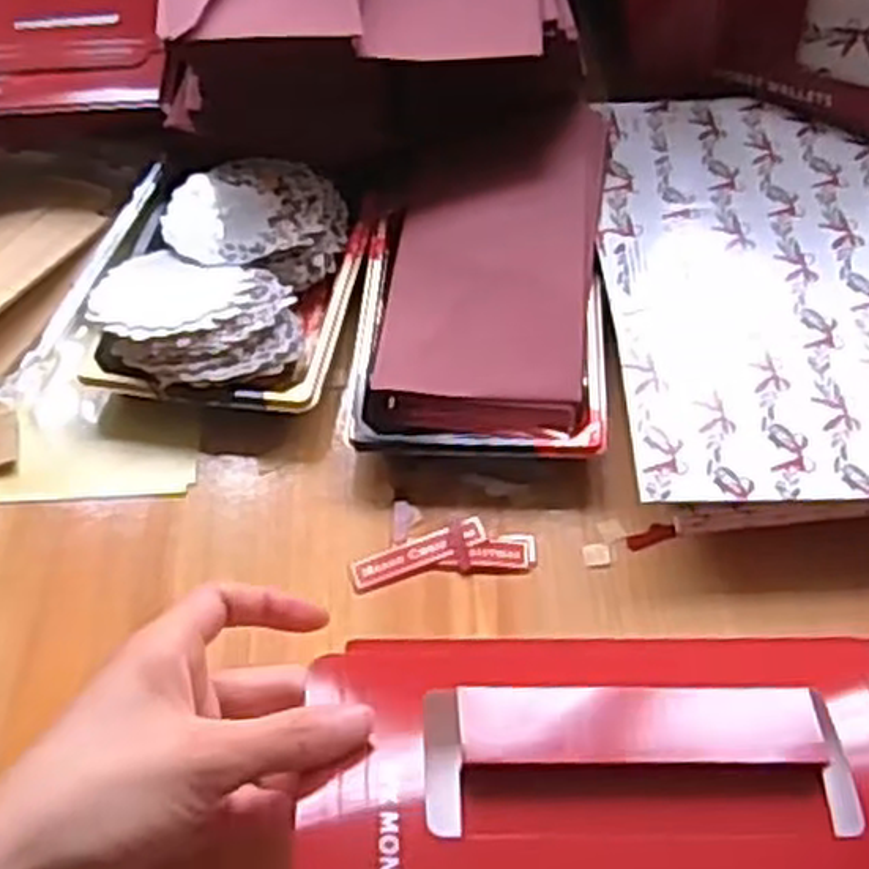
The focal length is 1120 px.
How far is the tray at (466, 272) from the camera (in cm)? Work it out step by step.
Endpoints: (515, 123), (493, 443)
Physical size: about 15.6 cm
Size in pixels = sqrt((515 - 493)^2 + (443 - 123)^2) = 321 px
Distance from the camera = focal length * physical size / size in pixels = 1120 * 15.6 / 321 = 54.4 cm
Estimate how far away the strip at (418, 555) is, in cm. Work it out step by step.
Endpoints: (350, 583), (485, 532)
Physical size: about 6.1 cm
Size in pixels = sqrt((485 - 350)^2 + (583 - 532)^2) = 144 px
Distance from the camera = focal length * physical size / size in pixels = 1120 * 6.1 / 144 = 47.4 cm
